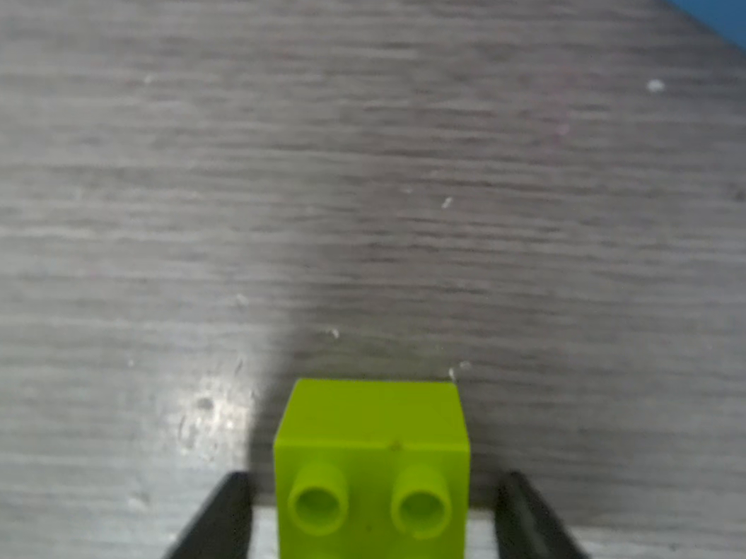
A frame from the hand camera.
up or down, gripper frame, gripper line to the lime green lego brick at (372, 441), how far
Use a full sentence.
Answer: The gripper's vertical error to the lime green lego brick at (372, 441), expressed in its own frame, is 28 mm up.
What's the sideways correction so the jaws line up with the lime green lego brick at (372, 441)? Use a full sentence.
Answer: Lining my fingers up with the lime green lego brick at (372, 441) takes a sideways move of 2 mm to the left.
